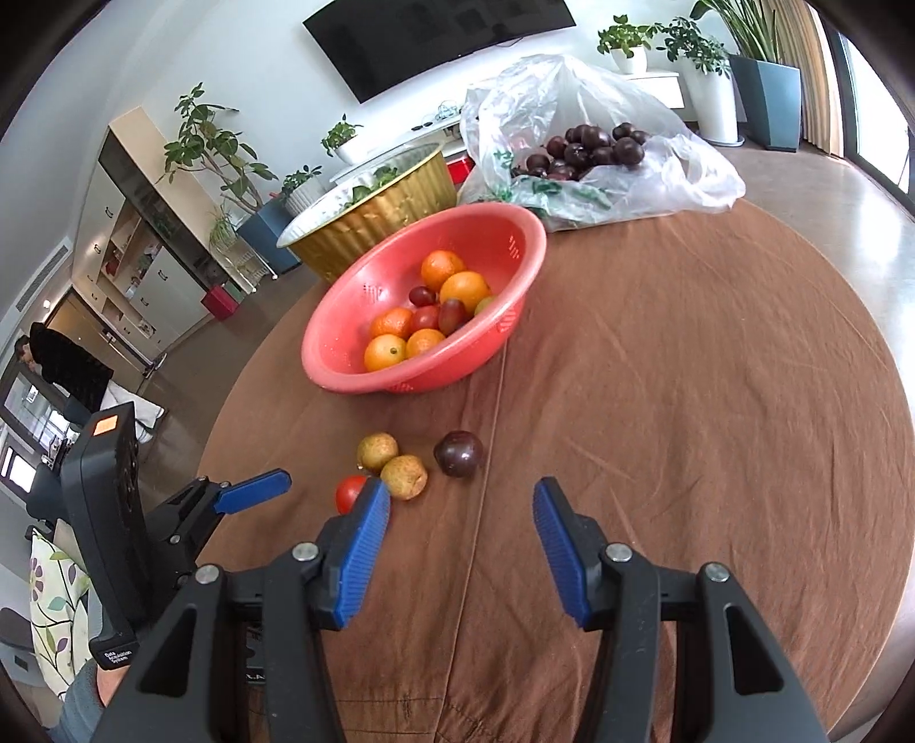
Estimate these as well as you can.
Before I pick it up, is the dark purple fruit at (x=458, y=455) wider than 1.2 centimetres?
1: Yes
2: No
1: Yes
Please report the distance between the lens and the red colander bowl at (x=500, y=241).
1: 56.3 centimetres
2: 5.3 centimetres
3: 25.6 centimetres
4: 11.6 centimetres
3: 25.6 centimetres
